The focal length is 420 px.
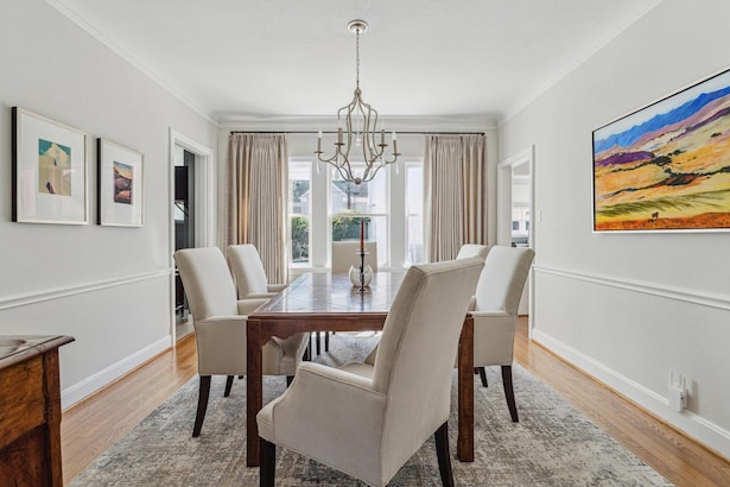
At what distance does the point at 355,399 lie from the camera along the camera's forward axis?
1.30 m

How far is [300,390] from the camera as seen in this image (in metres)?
1.39

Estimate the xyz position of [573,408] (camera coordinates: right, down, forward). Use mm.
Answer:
(1271, 1001, 2564)

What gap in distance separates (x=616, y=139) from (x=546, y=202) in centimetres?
123

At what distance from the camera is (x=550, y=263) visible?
3957 mm

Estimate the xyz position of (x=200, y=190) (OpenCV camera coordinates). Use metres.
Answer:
(-1.98, -0.63, 5.05)

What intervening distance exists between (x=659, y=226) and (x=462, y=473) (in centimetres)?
179

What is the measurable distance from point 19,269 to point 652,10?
12.8 ft

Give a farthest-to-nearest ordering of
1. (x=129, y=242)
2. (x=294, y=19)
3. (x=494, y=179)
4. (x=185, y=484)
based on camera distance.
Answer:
1. (x=494, y=179)
2. (x=129, y=242)
3. (x=294, y=19)
4. (x=185, y=484)

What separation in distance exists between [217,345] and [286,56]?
236cm

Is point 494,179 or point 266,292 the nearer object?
point 266,292

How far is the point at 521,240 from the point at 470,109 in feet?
10.8

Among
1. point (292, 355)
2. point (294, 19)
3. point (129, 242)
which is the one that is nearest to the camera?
point (292, 355)

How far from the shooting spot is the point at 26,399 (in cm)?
95

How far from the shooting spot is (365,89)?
4.19m

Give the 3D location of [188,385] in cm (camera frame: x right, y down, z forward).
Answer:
(-124, 100, 296)

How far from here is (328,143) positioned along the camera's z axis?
5.35 meters

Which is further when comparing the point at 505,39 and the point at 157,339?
the point at 157,339

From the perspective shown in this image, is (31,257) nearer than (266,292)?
Yes

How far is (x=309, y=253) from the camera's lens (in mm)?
5471

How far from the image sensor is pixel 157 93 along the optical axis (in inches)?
149

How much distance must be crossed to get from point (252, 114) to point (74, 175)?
273 centimetres

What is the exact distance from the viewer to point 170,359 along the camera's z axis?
3.64 metres
